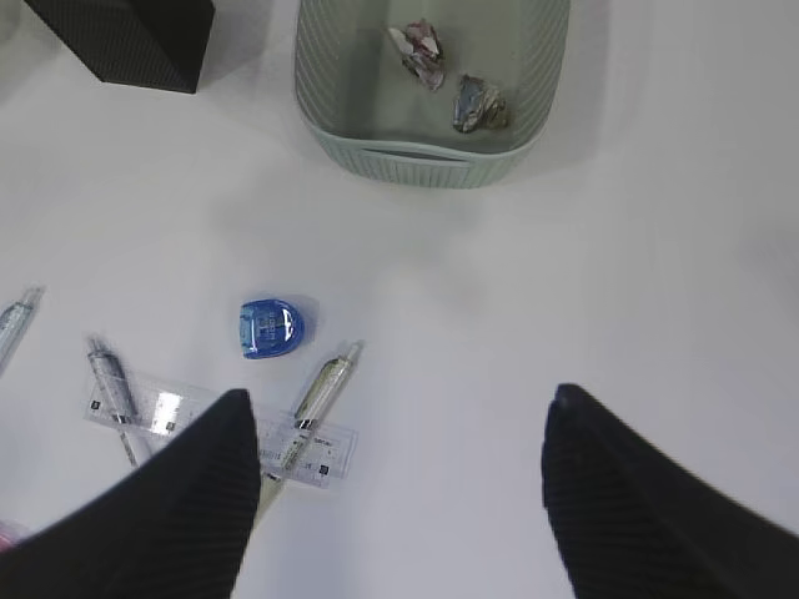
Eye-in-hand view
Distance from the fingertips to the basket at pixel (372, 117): 34.7 cm.
